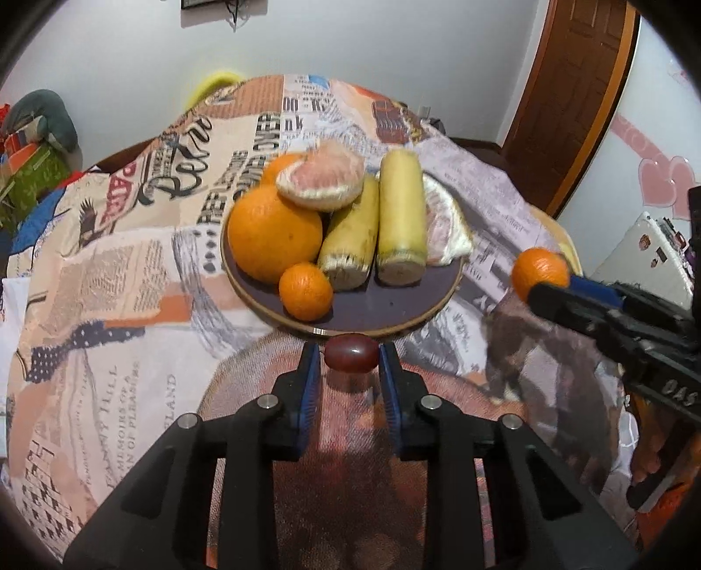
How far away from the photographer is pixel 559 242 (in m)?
0.298

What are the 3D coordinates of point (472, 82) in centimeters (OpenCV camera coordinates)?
(85.5, -142.0, 137.7)

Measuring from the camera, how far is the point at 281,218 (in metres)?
0.150

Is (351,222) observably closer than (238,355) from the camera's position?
No

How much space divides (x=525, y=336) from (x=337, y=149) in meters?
0.206

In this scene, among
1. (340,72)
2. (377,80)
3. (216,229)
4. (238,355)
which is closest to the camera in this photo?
(238,355)

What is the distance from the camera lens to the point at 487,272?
21.0 centimetres

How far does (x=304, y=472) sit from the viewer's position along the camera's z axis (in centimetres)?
10.9

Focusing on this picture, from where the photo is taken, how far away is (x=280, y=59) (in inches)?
38.14

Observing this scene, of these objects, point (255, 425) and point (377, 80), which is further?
point (377, 80)

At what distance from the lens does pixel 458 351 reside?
0.164 m

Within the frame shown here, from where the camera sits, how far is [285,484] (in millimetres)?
104

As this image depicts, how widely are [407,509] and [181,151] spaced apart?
0.478m

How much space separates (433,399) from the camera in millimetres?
77

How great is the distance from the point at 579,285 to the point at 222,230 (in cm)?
25.6

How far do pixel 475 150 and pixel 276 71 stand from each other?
1.635 meters

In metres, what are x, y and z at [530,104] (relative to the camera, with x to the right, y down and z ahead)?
(1.390, -1.386, 1.399)

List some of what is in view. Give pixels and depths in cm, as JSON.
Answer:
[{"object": "plate", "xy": [363, 313], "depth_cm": 17.4}, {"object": "red date", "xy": [351, 358], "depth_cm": 11.7}, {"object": "printed cloth", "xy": [131, 284], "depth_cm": 15.9}, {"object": "small mandarin", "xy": [305, 290], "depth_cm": 14.4}]
